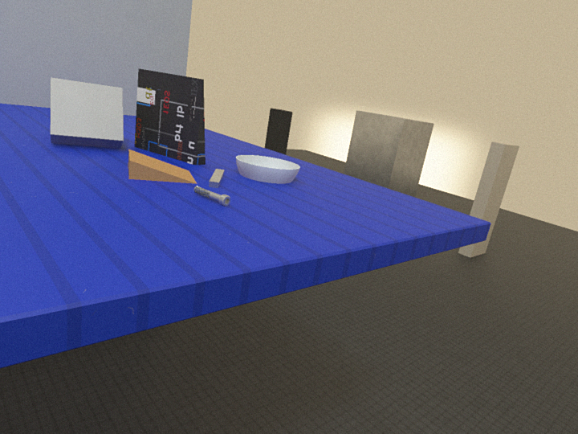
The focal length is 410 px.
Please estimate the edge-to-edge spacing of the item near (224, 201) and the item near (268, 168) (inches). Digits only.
5.2

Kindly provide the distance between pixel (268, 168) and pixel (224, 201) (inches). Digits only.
6.2

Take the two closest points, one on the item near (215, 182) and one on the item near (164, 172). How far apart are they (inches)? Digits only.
0.6

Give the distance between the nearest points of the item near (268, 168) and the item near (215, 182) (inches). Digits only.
0.9

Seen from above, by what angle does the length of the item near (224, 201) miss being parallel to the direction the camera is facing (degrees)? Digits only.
56

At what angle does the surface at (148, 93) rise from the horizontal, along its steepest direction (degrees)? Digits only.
90

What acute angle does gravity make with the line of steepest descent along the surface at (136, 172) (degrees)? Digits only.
0

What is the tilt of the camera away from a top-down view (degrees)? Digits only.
74

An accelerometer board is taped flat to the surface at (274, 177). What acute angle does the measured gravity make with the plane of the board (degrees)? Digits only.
23

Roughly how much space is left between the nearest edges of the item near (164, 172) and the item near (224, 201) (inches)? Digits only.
2.0

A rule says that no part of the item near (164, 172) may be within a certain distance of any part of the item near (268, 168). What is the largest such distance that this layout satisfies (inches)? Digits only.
2.9

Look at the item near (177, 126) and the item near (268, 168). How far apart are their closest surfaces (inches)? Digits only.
2.1

